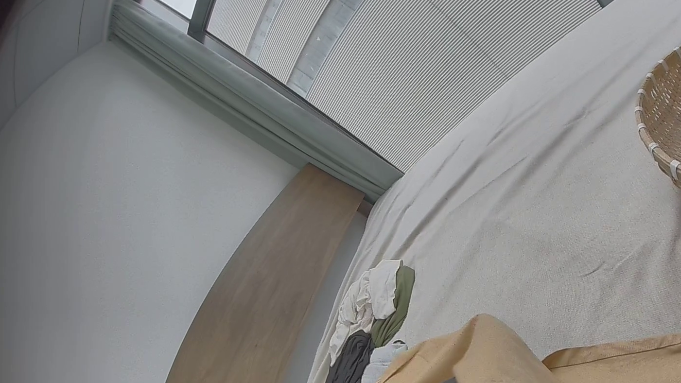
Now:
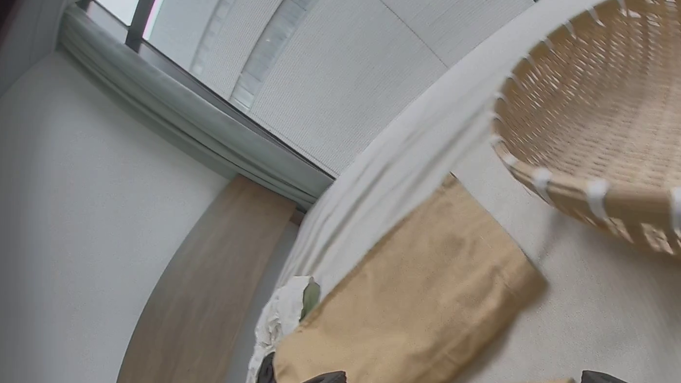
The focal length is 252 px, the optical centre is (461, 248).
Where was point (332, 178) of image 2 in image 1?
[401, 171]
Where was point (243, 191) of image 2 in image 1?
[313, 179]
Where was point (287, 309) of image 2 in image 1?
[379, 290]
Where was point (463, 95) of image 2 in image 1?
[553, 96]
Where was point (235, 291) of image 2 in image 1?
[306, 274]
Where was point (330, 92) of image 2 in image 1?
[403, 88]
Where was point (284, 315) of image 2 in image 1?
[375, 295]
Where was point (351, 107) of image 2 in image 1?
[423, 103]
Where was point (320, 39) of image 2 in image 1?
[393, 36]
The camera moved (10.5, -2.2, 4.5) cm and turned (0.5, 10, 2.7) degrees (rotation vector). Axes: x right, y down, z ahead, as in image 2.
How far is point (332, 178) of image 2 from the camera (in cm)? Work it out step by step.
In image 1: (401, 171)
Lens distortion: too large to triangulate
Estimated depth ≈ 125.1 cm
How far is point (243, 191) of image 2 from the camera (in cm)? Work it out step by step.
In image 1: (313, 179)
Lens distortion: too large to triangulate
Estimated depth ≈ 104.2 cm
